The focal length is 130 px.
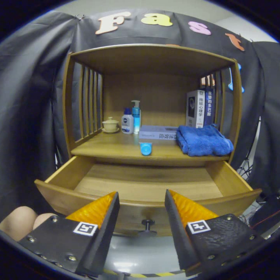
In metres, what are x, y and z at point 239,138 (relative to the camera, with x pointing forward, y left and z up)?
(0.798, -0.800, 0.027)

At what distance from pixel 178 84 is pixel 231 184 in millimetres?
610

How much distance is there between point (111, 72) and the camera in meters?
0.588

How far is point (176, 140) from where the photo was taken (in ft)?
1.718

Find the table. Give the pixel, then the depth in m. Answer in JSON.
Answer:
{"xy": [109, 148], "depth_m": 0.429}

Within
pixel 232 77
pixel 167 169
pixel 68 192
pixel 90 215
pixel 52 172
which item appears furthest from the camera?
pixel 52 172

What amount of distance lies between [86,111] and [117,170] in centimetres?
30.6

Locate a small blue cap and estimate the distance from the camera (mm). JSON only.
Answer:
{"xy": [145, 148], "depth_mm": 360}

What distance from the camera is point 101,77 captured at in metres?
0.588

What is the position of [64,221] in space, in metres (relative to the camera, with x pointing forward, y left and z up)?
(0.060, 0.055, -0.066)

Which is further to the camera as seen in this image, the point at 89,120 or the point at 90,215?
the point at 89,120

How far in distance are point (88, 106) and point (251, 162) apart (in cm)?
145.7

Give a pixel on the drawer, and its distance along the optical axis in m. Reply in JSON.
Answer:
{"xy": [148, 182], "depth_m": 0.419}

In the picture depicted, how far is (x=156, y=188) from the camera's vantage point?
15.19 inches

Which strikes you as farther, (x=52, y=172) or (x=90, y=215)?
(x=52, y=172)

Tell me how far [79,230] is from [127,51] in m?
0.499

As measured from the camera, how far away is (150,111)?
676mm

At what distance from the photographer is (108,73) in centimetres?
59.9

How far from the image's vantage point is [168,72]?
571mm

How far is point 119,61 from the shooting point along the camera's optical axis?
0.422 meters
